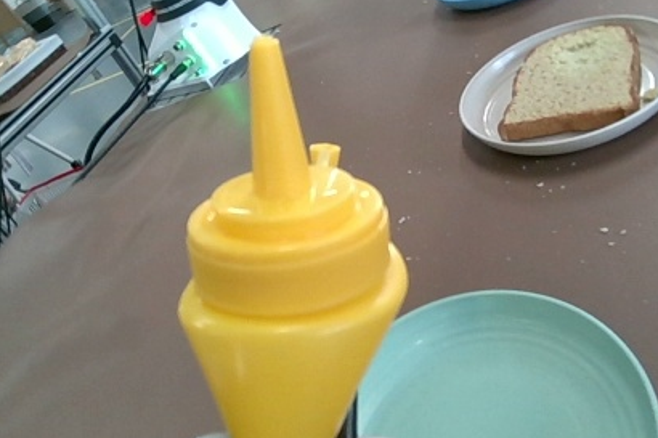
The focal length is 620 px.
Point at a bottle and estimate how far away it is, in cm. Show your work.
Position in the image: (294, 297)
Edge pixels: (192, 279), (379, 341)
Span in pixels = √((379 - 192)² + (341 - 279)²) = 197 px
Physical span ≈ 3.5 cm
Depth = focal length × physical span / span in pixels = 620 × 3.5 / 197 = 11.0 cm
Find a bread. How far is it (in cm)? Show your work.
Position in the image: (575, 82)
Edge pixels: (512, 90), (639, 71)
Span in pixels = √((639 - 512)² + (90 - 71)²) = 128 px
Physical span ≈ 10.9 cm
Depth = focal length × physical span / span in pixels = 620 × 10.9 / 128 = 52.8 cm
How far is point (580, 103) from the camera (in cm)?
51.7
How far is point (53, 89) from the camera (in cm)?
172.6
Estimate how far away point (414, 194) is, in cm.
55.7
